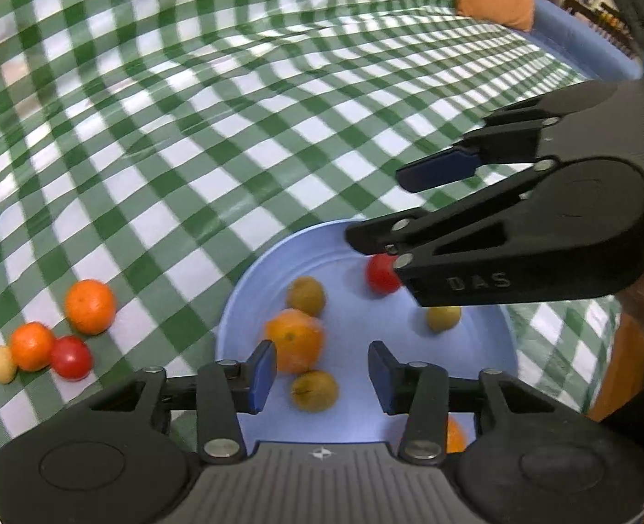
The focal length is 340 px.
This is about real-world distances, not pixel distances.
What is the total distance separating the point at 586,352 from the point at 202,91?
0.48 m

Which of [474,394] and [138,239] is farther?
[138,239]

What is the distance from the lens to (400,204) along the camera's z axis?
0.30 metres

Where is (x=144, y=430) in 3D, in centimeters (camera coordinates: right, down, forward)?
(-3.8, 3.6, 6.0)

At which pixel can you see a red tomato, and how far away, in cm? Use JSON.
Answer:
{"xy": [382, 274], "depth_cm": 23.2}

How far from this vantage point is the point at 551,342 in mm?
242

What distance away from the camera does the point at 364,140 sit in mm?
342

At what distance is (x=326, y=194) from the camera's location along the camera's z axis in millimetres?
294

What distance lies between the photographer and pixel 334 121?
1.138ft

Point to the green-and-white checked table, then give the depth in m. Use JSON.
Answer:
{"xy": [195, 119], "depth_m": 0.318}

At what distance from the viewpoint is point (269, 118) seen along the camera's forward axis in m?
0.33

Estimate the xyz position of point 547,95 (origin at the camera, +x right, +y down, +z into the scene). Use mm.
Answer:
(123, -92, 140)

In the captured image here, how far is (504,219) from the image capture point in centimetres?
9.6

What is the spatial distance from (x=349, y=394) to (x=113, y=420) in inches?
6.43

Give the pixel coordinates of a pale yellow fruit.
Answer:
(1, 364)

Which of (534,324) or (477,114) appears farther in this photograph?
(477,114)

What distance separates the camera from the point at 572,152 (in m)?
0.10

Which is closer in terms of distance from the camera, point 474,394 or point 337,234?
point 474,394

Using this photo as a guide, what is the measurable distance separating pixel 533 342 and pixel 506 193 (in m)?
0.20

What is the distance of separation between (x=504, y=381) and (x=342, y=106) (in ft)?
1.15

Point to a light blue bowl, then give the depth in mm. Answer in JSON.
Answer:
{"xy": [241, 308], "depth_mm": 208}
